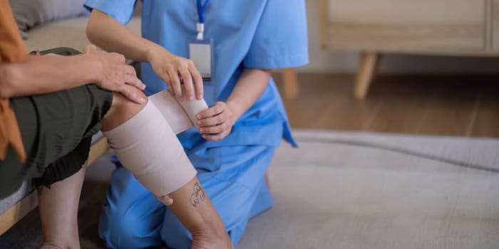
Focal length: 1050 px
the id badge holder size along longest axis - 0.10 m
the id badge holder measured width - 0.05 m
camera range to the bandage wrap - 2.16 m
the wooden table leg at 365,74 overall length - 0.18 m
